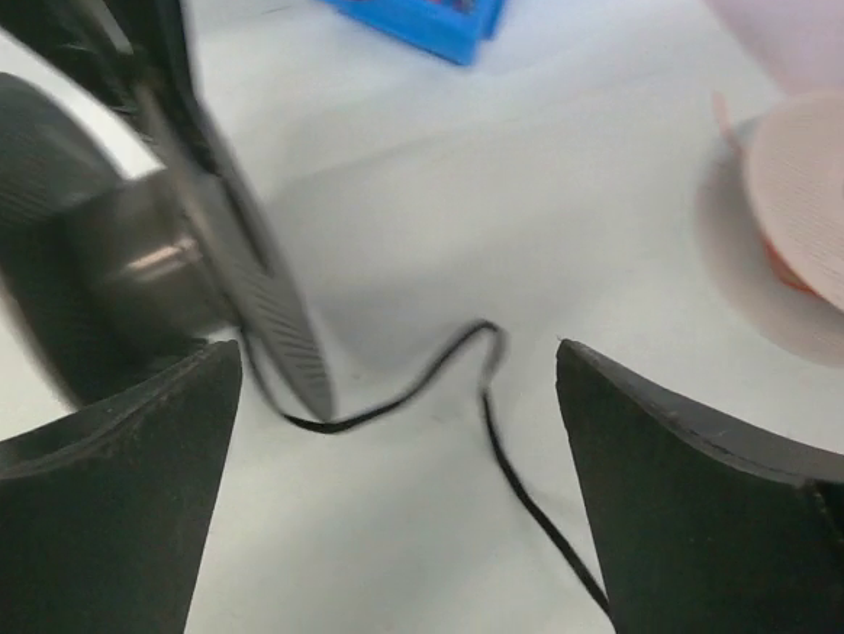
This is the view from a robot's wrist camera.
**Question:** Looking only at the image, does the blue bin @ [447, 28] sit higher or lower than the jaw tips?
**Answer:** higher

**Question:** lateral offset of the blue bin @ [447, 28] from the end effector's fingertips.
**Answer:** 1.5 in right

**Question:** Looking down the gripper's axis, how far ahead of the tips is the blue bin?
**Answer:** 13.9 in

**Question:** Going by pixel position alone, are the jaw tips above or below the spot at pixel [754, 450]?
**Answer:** above

